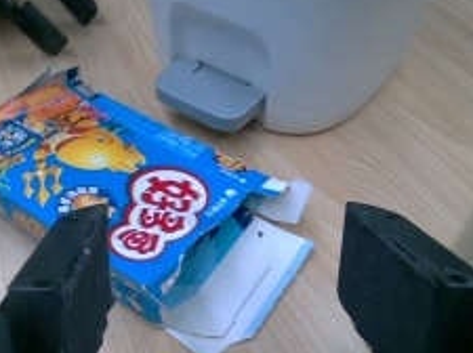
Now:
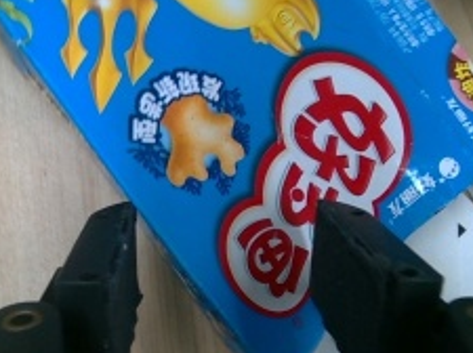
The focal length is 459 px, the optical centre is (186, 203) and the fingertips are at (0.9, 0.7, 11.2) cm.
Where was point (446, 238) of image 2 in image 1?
[255, 240]
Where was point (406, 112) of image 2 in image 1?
[202, 179]
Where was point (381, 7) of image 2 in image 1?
[174, 147]
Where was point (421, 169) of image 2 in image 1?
[217, 197]
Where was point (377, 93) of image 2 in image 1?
[183, 176]
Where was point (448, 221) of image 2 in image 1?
[252, 231]
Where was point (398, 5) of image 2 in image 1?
[182, 144]
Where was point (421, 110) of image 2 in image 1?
[208, 176]
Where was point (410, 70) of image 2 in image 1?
[196, 164]
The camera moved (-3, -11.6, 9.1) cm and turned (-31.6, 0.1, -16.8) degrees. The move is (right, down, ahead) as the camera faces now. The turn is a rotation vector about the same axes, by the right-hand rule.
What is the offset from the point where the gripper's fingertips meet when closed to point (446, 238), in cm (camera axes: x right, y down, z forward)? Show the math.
Match in image 1: (255, 240)
Lens distortion: small
Without the rotation = (255, 240) rotated by (31.6, -0.1, 16.8) degrees = (287, -5)
Shift in y = -5 − 238 = -243 px
Pixels from centre = -5 − 203 = -208 px
Depth = (focal length × move down − pixels from centre × move ahead) / shift = (459 × (-11.6) − (-208) × 9.1) / (-243) = (-5324.4 − (-1892.8)) / (-243) = -3431.6 / (-243) = 14.1 cm
Right of the camera = (x − centre x) × depth / focal length = (446 − 186) × 14.1 / 459 = 8.0 cm
Down from the camera = (y − centre y) × depth / focal length = (238 − 203) × 14.1 / 459 = 1.1 cm
From the fingertips = (right, down, depth) − fingertips = (8.0, 1.1, 14.1) − (0.9, 0.7, 11.2) = (7.1, 0.4, 2.9) cm
Between the fingers? no
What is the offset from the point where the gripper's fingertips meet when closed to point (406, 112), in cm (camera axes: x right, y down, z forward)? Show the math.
Match in image 1: (202, 179)
Lens distortion: small
Without the rotation = (202, 179) rotated by (31.6, -0.1, 16.8) degrees = (255, -101)
Shift in y = -101 − 112 = -213 px
Pixels from centre = -101 − 203 = -304 px
Depth = (focal length × move down − pixels from centre × move ahead) / shift = (459 × (-11.6) − (-304) × 9.1) / (-213) = (-5324.4 − (-2766.4)) / (-213) = -2558 / (-213) = 12.0 cm
Right of the camera = (x − centre x) × depth / focal length = (406 − 186) × 12.0 / 459 = 5.8 cm
Down from the camera = (y − centre y) × depth / focal length = (112 − 203) × 12.0 / 459 = -2.4 cm
From the fingertips = (right, down, depth) − fingertips = (5.8, -2.4, 12.0) − (0.9, 0.7, 11.2) = (4.9, -3.1, 0.8) cm
Between the fingers? no
